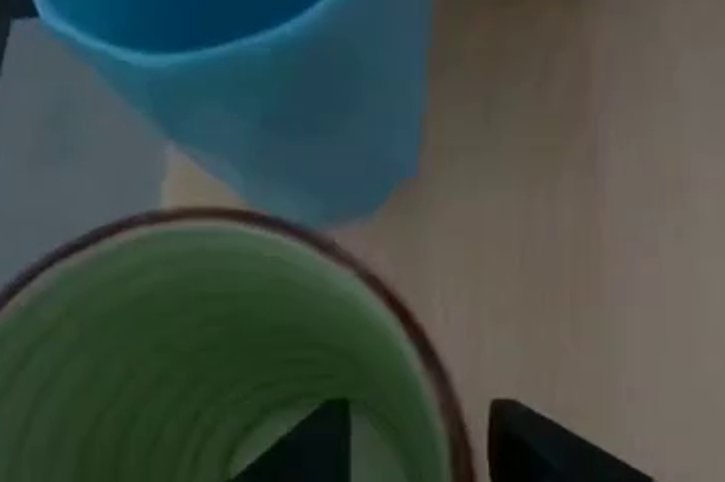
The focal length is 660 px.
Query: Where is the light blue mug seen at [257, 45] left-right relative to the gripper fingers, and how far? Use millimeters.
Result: Left: 32 millimeters.
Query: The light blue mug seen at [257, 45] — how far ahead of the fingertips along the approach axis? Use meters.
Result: 0.037 meters.
